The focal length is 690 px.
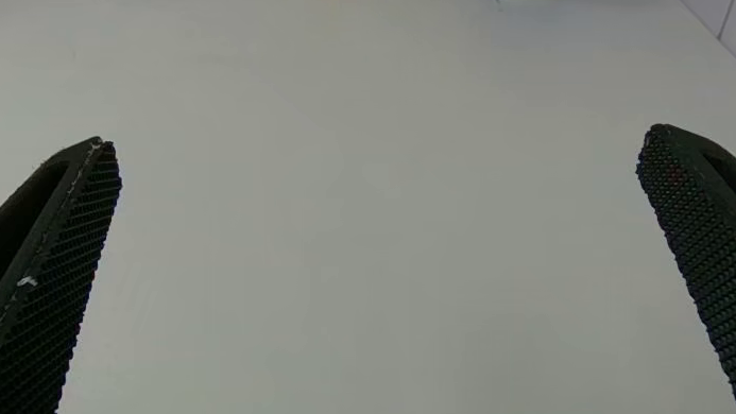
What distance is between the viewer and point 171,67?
42.8 centimetres

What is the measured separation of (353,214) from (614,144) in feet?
0.486

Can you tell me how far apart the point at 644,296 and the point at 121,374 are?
209 millimetres

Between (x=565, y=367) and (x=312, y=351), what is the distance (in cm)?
9.4

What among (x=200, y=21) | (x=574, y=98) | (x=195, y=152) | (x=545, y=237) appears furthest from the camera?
(x=200, y=21)

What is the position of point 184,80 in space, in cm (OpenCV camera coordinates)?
(-11.3, -7.8, 41.7)

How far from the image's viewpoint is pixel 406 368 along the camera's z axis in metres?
0.261

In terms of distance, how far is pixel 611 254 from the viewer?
0.308 metres

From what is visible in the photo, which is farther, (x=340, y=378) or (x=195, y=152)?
(x=195, y=152)

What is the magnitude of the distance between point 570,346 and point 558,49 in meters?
0.241

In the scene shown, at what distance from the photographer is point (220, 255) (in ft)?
0.999

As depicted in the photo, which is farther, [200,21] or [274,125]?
[200,21]

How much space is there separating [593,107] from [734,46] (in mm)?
122

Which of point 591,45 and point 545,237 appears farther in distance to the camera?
point 591,45

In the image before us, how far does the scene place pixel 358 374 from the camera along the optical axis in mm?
259

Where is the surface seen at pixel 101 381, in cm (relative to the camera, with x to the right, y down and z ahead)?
(-9.9, 6.5, 25.3)

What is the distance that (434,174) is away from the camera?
1.148ft

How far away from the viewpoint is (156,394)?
0.820 feet

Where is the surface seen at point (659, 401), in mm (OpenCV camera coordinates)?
(102, 69, 253)

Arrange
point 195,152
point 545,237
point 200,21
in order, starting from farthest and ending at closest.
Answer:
point 200,21
point 195,152
point 545,237

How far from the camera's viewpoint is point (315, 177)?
346 mm

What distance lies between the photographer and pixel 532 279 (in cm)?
29.6

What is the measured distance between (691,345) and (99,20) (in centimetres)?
41.9
